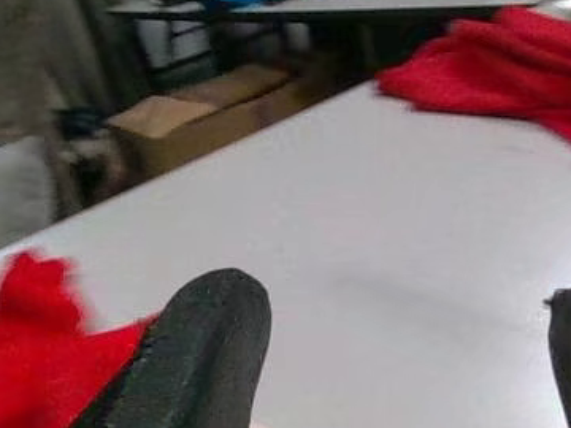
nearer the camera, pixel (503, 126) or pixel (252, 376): pixel (252, 376)
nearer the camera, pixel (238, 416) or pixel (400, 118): pixel (238, 416)
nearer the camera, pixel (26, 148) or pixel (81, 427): pixel (81, 427)
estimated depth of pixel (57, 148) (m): 1.120
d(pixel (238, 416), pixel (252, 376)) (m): 0.010
